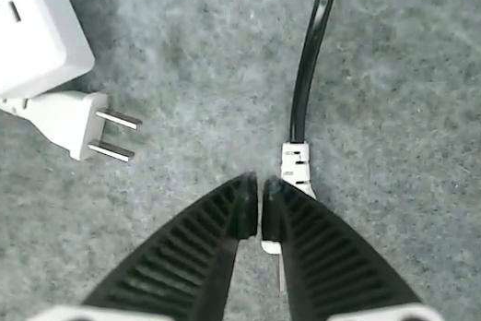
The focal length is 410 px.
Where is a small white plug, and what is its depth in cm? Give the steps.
Position in the image: (71, 117)
Edge pixels: (63, 147), (65, 92)
Span in the image = sqrt((65 - 63)^2 + (147 - 92)^2) = 55 px
True span: about 1.9 cm
Distance = focal length * true span / span in the image = 410 * 1.9 / 55 = 14.2 cm
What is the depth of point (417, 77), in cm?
14.7
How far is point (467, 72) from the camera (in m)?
0.146
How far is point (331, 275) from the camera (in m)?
0.090
